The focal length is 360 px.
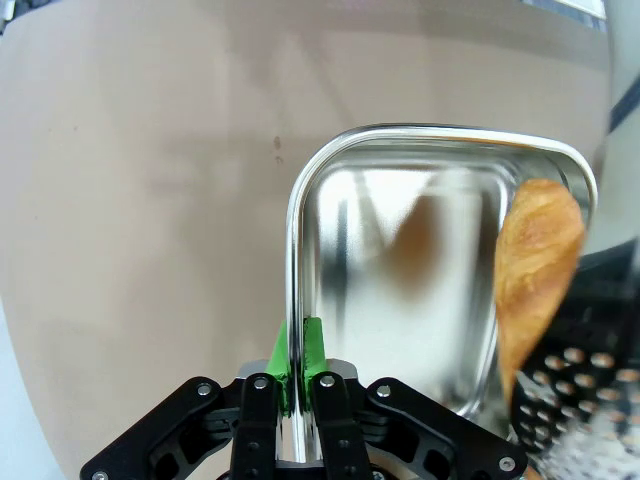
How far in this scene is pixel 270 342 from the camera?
31.9cm

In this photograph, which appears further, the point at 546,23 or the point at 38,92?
the point at 546,23

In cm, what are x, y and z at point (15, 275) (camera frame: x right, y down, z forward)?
(-32.3, 3.2, 28.7)

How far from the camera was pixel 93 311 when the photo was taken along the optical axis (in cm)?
30.1

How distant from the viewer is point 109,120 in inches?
10.74

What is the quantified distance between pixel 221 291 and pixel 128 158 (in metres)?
0.144

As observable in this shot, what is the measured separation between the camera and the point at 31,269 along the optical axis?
0.288 metres

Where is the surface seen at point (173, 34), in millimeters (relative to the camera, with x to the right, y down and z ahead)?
(-129, -186, 264)

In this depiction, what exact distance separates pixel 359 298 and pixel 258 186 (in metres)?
0.123

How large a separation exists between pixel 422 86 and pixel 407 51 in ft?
0.113

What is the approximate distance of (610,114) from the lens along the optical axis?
301mm

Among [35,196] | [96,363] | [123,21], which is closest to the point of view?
[123,21]

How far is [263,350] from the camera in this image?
320 mm

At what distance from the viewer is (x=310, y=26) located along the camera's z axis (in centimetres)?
27.2

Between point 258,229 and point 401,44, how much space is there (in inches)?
8.07

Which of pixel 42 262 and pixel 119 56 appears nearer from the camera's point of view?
pixel 119 56

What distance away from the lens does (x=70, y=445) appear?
326 millimetres
